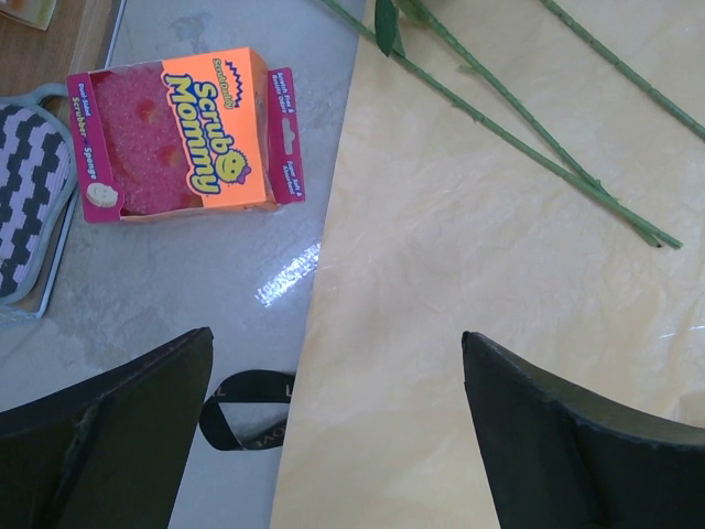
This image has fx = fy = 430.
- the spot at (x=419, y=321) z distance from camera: 0.321 metres
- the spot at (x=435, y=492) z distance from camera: 0.328 metres
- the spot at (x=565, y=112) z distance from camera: 0.302 metres
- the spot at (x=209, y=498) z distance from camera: 0.346 metres
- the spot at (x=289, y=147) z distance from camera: 0.322 metres
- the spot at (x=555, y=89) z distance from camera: 0.302 metres
